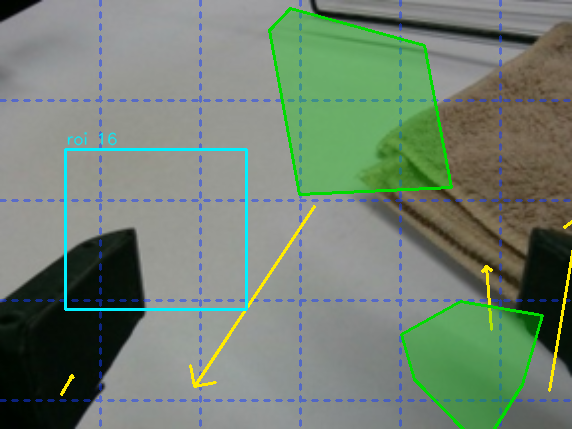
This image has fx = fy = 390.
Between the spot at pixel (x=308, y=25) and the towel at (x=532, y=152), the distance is twenty-one centimetres.
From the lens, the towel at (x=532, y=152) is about fifteen centimetres away.
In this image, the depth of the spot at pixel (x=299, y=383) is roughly thirteen centimetres.
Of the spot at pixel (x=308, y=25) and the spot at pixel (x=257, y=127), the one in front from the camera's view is the spot at pixel (x=257, y=127).
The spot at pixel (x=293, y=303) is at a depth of fifteen centimetres.
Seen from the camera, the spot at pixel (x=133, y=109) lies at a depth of twenty-nine centimetres.
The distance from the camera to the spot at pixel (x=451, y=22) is twenty-six centimetres.
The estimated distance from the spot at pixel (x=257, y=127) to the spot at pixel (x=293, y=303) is twelve centimetres.
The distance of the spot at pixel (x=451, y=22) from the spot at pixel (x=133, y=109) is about twenty-three centimetres.
